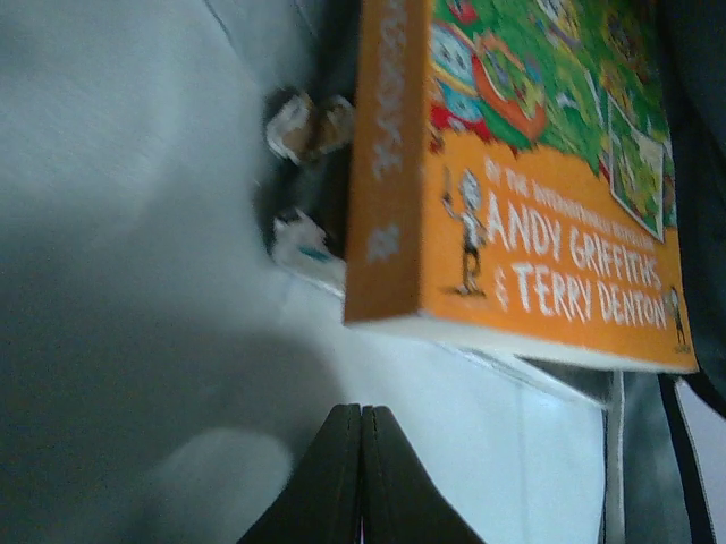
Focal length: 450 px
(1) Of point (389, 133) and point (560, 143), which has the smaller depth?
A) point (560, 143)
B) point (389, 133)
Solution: B) point (389, 133)
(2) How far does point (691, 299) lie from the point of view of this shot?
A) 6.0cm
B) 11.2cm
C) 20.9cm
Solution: C) 20.9cm
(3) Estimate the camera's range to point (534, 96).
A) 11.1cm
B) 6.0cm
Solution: A) 11.1cm
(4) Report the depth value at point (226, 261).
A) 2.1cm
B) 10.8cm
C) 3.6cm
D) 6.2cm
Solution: B) 10.8cm
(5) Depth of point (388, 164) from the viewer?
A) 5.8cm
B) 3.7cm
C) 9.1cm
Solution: C) 9.1cm
